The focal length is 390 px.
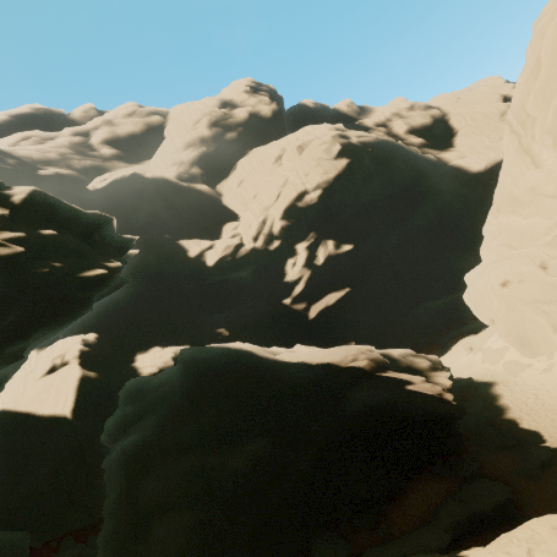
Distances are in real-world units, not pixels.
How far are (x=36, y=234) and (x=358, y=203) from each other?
51.9 meters

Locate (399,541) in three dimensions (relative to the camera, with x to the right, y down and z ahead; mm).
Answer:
(4557, 9675, 15325)

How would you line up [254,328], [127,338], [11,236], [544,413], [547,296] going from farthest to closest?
[254,328] > [127,338] > [547,296] > [544,413] > [11,236]

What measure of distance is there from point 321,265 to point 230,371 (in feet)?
119

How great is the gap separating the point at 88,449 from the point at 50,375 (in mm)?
9993

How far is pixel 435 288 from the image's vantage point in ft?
183

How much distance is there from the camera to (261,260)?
5838 cm

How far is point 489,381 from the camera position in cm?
2748

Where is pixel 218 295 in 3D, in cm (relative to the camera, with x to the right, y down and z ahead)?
(-826, 212, 5609)

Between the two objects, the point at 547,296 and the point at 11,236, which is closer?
the point at 11,236

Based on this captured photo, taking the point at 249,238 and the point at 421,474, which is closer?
the point at 421,474

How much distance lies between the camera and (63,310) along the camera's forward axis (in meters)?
11.9

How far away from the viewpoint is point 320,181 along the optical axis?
56471 mm

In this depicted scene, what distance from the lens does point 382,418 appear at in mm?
17136

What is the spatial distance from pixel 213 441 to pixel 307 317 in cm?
3435

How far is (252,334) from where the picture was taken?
49604 millimetres

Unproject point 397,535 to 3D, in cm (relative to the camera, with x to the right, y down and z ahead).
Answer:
(459, 971, 1573)

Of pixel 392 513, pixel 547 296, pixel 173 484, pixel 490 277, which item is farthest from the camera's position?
pixel 490 277

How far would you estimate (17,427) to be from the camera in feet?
114

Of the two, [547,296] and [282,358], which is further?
[547,296]

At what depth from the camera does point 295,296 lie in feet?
180

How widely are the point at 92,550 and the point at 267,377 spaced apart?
2127cm

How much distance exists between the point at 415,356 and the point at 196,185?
5236 centimetres
